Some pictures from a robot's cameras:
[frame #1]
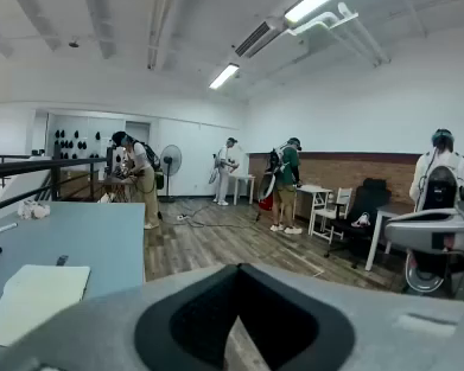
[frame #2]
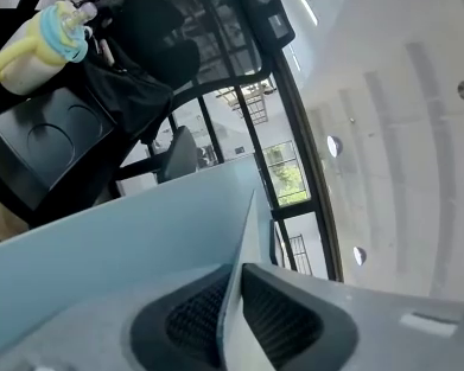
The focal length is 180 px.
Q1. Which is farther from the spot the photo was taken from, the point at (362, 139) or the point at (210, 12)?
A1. The point at (362, 139)

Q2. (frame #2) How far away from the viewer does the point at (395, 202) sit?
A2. About 11 feet

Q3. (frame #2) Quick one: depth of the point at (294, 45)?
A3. About 13 feet

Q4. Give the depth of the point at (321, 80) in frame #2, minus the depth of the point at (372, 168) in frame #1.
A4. 5 feet

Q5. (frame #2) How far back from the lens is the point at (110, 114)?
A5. About 1 foot

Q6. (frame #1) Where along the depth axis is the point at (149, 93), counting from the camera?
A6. About 13 feet

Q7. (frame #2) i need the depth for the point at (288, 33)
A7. About 2 feet

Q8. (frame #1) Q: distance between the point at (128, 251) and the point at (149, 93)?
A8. About 15 feet

